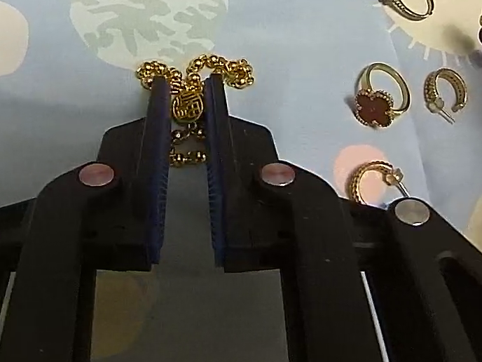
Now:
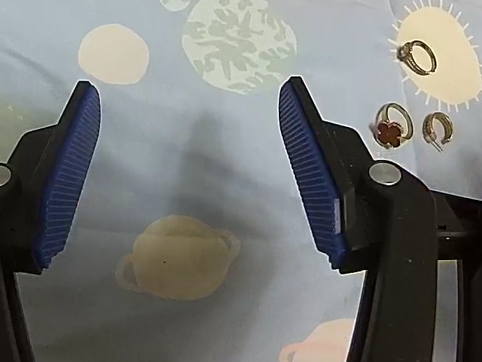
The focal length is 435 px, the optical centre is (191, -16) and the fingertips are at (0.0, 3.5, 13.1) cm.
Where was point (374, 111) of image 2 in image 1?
[351, 78]
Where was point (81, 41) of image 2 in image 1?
out of view
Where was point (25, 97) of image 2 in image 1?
out of view
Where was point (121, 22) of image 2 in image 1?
out of view
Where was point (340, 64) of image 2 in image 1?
[293, 19]
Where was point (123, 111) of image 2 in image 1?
out of view
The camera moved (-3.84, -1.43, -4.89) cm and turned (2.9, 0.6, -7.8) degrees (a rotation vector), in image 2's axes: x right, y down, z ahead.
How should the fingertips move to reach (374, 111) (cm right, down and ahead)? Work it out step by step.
Same point in image 1: (351, 78)
Lens distortion: too large to triangulate
Depth by eye: about 18.2 cm
Right of the camera: about 8.4 cm
Down from the camera: about 5.8 cm
From the fingertips = (right, down, depth) - fingertips = (8.4, 5.8, 18.2) - (0.0, 3.5, 13.1) = (8.4, 2.3, 5.1) cm
Is that point where the fingertips would close? no
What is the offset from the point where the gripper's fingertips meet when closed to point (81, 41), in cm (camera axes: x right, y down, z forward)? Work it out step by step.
Same point in image 1: out of view, so can't triangulate
Depth by eye: about 17.9 cm
Right of the camera: about -4.7 cm
Down from the camera: about 2.4 cm
From the fingertips = (right, down, depth) - fingertips = (-4.7, 2.4, 17.9) - (0.0, 3.5, 13.1) = (-4.7, -1.1, 4.8) cm
Is that point where the fingertips would close? no
